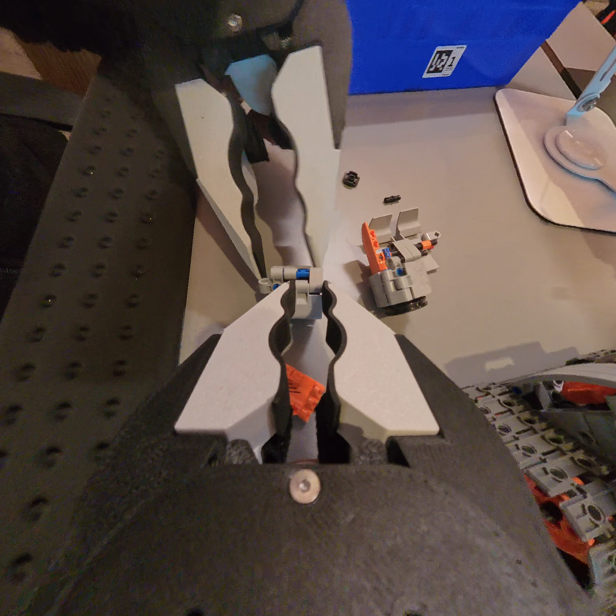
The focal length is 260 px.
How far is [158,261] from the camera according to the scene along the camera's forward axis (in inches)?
7.05

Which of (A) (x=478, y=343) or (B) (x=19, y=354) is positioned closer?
(B) (x=19, y=354)

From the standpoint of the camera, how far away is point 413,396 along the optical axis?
0.235 feet

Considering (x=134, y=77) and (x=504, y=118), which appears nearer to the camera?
(x=134, y=77)

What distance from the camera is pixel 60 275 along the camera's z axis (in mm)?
165

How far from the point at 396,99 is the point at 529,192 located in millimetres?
189

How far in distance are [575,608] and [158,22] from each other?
21.6cm

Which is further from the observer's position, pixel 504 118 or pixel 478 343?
pixel 504 118

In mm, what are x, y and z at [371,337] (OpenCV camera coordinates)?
(23, 11, 93)

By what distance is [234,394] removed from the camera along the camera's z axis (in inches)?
2.81

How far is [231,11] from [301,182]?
71 millimetres

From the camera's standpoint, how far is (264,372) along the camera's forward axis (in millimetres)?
78

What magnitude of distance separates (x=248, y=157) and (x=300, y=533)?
0.617 feet

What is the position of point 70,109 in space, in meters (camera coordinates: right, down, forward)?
(-0.379, -0.316, 0.413)

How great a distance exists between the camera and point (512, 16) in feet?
0.894

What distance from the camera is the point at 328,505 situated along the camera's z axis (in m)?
0.047

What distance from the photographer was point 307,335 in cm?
19.3
